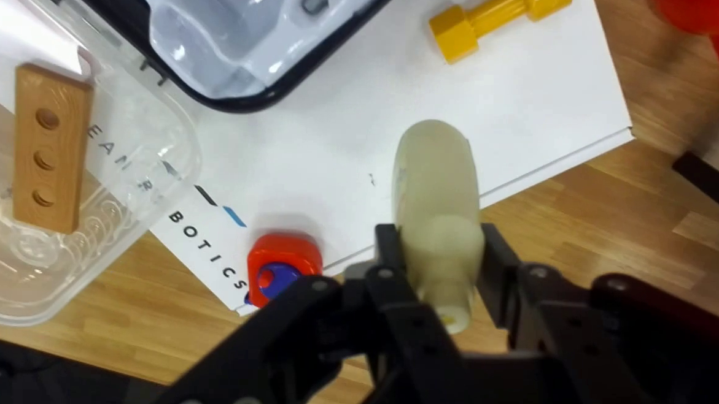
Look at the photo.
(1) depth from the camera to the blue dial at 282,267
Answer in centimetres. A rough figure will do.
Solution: about 32 cm
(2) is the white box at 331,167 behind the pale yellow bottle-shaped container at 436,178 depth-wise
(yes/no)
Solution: yes
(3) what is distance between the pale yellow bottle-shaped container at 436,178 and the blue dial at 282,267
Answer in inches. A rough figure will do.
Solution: about 7 in
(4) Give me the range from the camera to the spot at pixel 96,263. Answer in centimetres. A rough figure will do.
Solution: about 30 cm
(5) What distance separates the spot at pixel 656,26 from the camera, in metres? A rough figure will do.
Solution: about 0.36 m
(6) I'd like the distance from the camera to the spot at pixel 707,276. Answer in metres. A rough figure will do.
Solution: about 0.49 m
